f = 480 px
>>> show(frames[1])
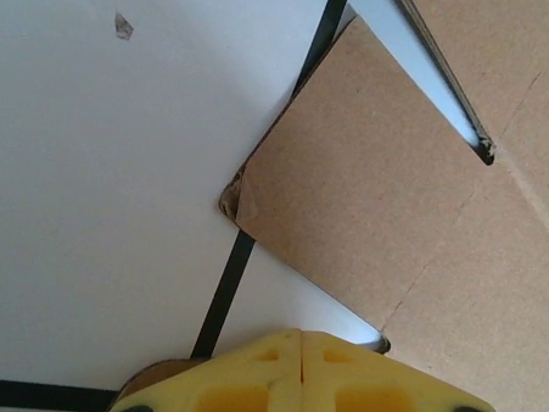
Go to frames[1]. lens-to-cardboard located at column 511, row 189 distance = 120 mm
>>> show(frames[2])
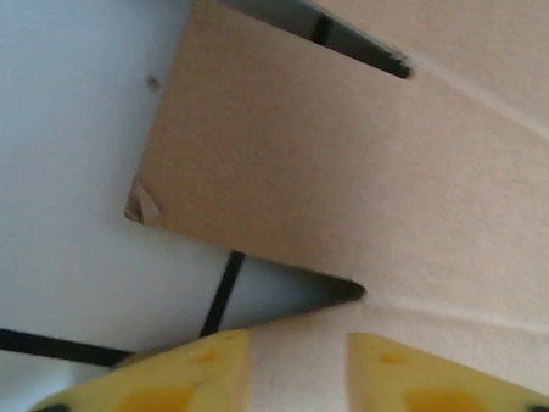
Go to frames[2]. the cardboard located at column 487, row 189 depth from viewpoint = 151 mm
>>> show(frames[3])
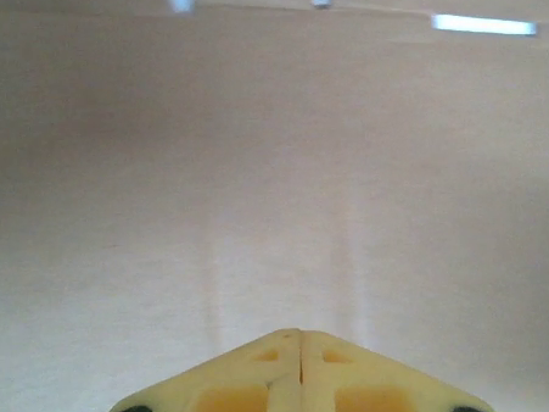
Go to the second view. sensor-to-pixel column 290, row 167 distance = 115 mm
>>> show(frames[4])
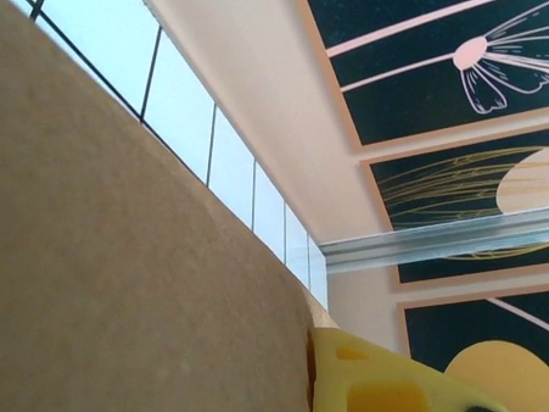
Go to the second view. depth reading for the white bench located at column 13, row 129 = 88 mm
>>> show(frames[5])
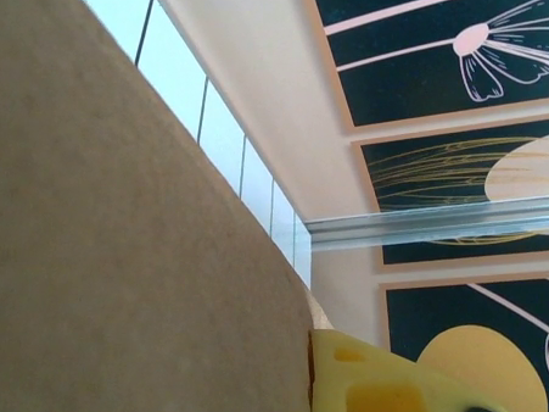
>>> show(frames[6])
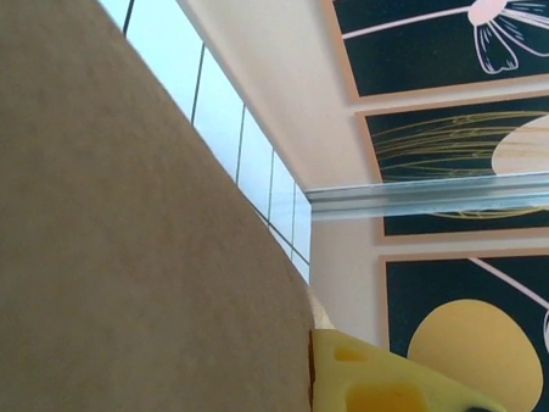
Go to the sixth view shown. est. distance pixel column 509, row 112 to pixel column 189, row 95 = 401 mm
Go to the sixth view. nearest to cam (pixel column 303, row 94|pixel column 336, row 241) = pixel column 303, row 94
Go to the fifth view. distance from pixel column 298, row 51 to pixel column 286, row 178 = 258 mm
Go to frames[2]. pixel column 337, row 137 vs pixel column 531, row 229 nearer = pixel column 337, row 137
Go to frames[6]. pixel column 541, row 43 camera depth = 455 mm
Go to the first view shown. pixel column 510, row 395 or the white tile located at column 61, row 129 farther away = pixel column 510, row 395
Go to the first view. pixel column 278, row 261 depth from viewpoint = 91 mm
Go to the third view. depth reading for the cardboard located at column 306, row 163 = 165 mm
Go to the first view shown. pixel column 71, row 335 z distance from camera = 76 mm
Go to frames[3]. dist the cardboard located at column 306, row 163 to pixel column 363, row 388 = 102 mm
